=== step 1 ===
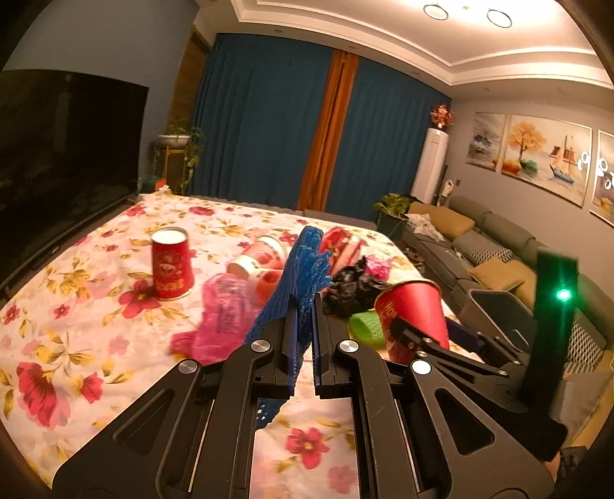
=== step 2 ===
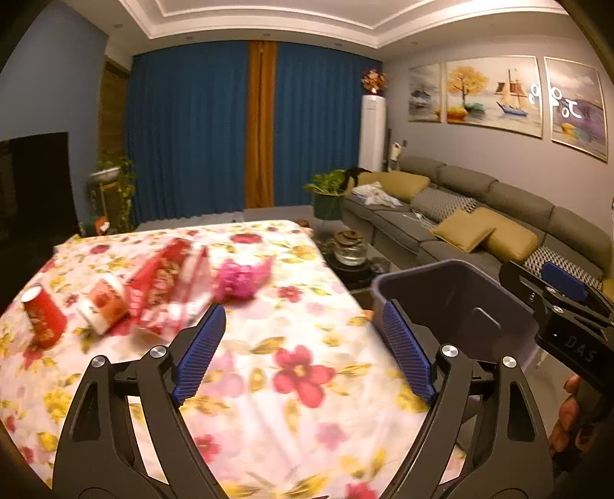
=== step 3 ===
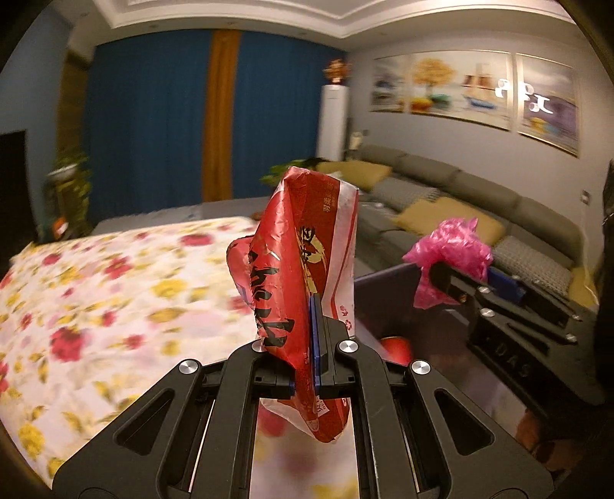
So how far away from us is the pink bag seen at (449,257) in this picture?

about 0.12 meters

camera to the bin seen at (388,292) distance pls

about 0.32 meters

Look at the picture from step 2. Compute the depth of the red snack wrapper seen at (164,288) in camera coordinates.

about 0.27 meters

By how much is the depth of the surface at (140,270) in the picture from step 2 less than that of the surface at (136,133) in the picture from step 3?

1.75 meters

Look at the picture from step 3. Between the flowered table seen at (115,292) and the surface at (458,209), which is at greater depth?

the surface at (458,209)

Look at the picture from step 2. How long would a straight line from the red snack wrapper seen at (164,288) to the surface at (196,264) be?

about 0.06 meters

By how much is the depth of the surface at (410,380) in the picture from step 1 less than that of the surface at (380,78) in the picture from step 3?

2.24 meters

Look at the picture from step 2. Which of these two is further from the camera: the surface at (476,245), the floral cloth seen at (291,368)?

the surface at (476,245)

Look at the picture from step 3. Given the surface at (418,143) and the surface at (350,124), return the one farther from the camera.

the surface at (350,124)

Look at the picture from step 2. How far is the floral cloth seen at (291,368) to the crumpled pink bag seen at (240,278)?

about 0.14 meters

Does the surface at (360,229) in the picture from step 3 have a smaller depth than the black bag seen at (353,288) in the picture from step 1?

no

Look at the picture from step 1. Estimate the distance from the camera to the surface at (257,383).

about 0.06 meters

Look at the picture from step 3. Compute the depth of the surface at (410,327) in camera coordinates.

about 0.38 meters

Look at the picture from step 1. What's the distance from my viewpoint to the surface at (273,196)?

about 3.09 meters

